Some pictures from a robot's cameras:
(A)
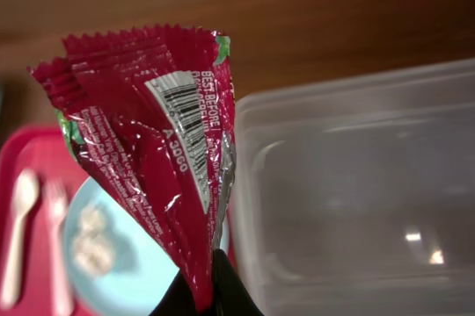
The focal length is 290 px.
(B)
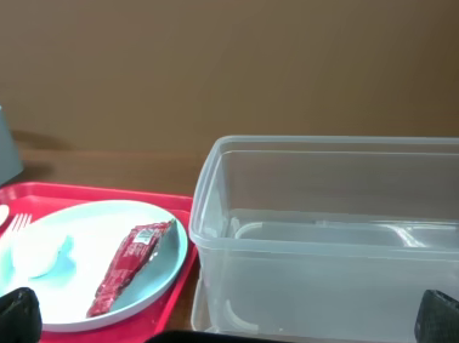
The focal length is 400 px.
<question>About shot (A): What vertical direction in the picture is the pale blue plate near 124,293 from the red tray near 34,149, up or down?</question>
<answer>down</answer>
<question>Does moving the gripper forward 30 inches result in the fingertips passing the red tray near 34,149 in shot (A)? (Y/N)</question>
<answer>Y</answer>
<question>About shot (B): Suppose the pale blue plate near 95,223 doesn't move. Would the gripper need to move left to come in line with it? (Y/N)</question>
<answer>Y</answer>
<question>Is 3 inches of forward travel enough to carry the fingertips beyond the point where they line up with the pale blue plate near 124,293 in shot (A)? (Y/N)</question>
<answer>N</answer>
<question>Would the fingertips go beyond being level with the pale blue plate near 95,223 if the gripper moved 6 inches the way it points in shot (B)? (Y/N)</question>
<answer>N</answer>
